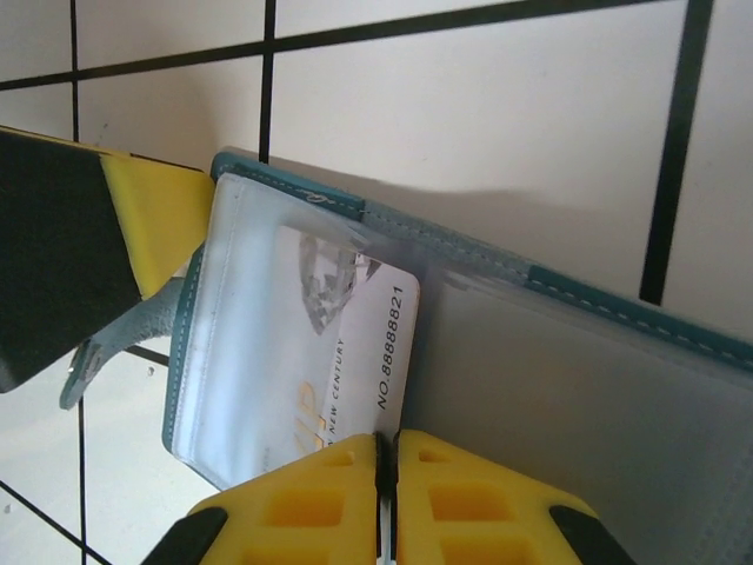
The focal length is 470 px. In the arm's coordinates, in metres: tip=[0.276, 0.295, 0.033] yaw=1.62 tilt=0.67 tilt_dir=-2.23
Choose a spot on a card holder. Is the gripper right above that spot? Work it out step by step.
Card holder: at (468, 244)
Going straight down, the gripper lands at: (430, 427)
Error right in the image: about 0.011 m
Error up in the image: about 0.044 m
Image right, in the arm's axes = (cos(yaw), sin(yaw)) = (cos(1.62), sin(1.62)) = (-0.049, 0.999)
Image up, in the arm's axes = (-sin(yaw), cos(yaw)) = (-0.999, -0.049)
Move = error right * image right + error up * image up = 0.011 * (-0.049, 0.999) + 0.044 * (-0.999, -0.049) = (-0.044, 0.009) m
New position = tip + move = (0.276, 0.295) + (-0.044, 0.009) = (0.232, 0.304) m
Length of the move = sqrt((-0.044)^2 + 0.009^2) = 0.045 m
Lined up (within 0.02 m)? 0.045 >= 0.02, so no
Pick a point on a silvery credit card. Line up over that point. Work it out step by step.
Silvery credit card: at (365, 319)
Going straight down, the gripper lands at: (430, 427)
Error right in the image: about -0.010 m
Error up in the image: about 0.028 m
Image right, in the arm's axes = (cos(yaw), sin(yaw)) = (cos(1.62), sin(1.62)) = (-0.049, 0.999)
Image up, in the arm's axes = (-sin(yaw), cos(yaw)) = (-0.999, -0.049)
Move = error right * image right + error up * image up = -0.010 * (-0.049, 0.999) + 0.028 * (-0.999, -0.049) = (-0.027, -0.011) m
New position = tip + move = (0.276, 0.295) + (-0.027, -0.011) = (0.249, 0.284) m
Length of the move = sqrt((-0.027)^2 + (-0.011)^2) = 0.029 m
Lined up before the move (within 0.02 m)? 0.029 >= 0.02, so no
